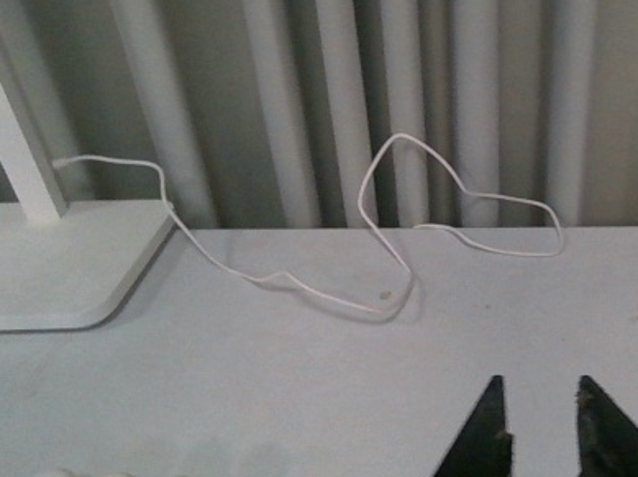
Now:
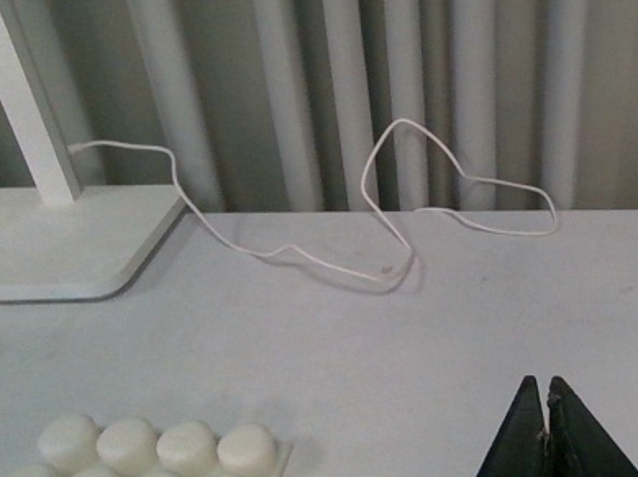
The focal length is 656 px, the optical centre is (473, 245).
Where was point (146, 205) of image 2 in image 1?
[134, 224]
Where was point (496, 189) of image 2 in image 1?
[499, 204]
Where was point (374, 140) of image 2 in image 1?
[372, 154]
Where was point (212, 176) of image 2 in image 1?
[203, 190]
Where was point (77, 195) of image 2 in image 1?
[63, 212]
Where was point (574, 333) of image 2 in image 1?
[581, 369]
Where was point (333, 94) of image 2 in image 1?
[329, 106]
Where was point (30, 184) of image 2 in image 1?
[13, 200]
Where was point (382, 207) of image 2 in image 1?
[381, 224]
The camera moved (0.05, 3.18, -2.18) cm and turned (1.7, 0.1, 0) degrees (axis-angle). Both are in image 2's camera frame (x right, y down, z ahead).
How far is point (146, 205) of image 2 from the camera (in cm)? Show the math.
Same point in image 1: (134, 224)
Lens distortion: small
With the camera's turn undone = (134, 224) rotated by (-1.7, -0.1, 0) degrees = (133, 243)
Parallax in y = 243 - 205 = 38 px
Pixels from centre = 243 - 245 = -2 px
Depth = (focal length · move down - pixels from centre · move ahead) / parallax = (656 · 3.18 - (-2) · (-2.18)) / 38 = (2086.08 - 4.36) / 38 = 2081.72 / 38 = 54.8 cm
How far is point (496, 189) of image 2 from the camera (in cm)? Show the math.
Same point in image 1: (499, 204)
Lens distortion: small
With the camera's turn undone = (499, 204) rotated by (-1.7, -0.1, 0) degrees = (498, 224)
Parallax in y = 224 - 189 = 35 px
Pixels from centre = 224 - 245 = -21 px
Depth = (focal length · move down - pixels from centre · move ahead) / parallax = (656 · 3.18 - (-21) · (-2.18)) / 35 = (2086.08 - 45.78) / 35 = 2040.3 / 35 = 58.3 cm
